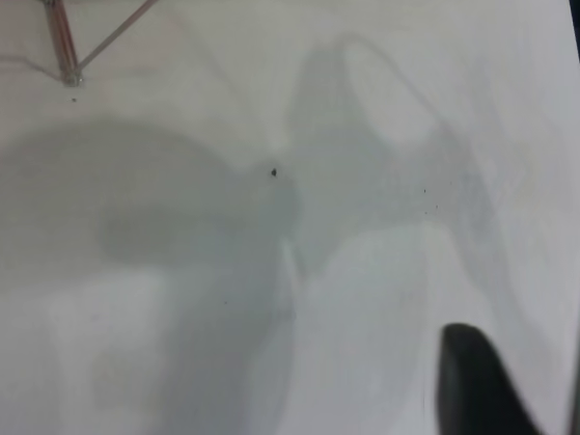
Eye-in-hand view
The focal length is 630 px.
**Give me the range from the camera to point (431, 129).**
Its depth is about 49.5 cm.

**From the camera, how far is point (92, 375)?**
It's 28.3 cm away.

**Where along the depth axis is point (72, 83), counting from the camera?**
Roughly 29.7 cm from the viewpoint.

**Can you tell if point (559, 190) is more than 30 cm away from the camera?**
Yes

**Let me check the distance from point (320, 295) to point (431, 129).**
18.4 cm

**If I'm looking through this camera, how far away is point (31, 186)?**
Its depth is about 27.7 cm.

